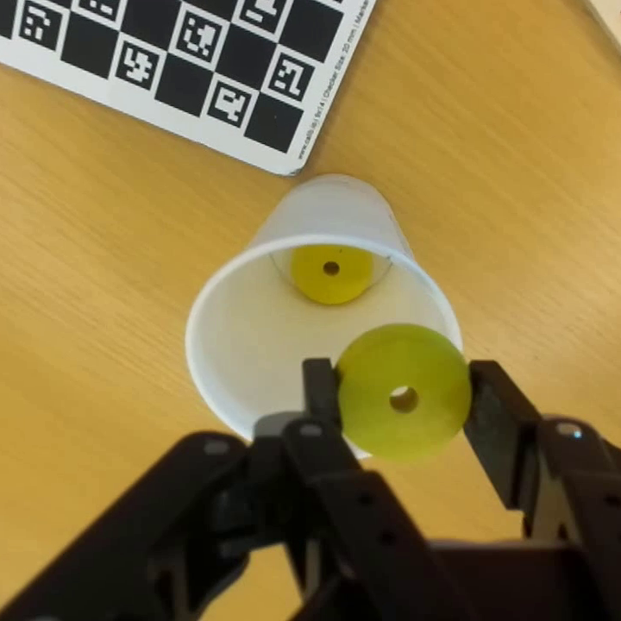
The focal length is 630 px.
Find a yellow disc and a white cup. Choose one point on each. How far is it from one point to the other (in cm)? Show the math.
Yellow disc: pixel (402, 365), depth ≈ 15.7 cm
White cup: pixel (260, 329), depth ≈ 25.4 cm
Gap in the image plane ≈ 4.0 cm
Depth gap = 25.4 - 15.7 = 9.7 cm
Straight-line distance = √(gap in the image plane² + depth gap²) = √(4.0² + 9.7²) = 10.5 cm
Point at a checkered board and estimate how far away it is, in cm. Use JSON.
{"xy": [222, 70], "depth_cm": 25.6}
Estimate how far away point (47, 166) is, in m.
0.296
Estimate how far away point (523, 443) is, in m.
0.133
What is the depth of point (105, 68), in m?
0.257
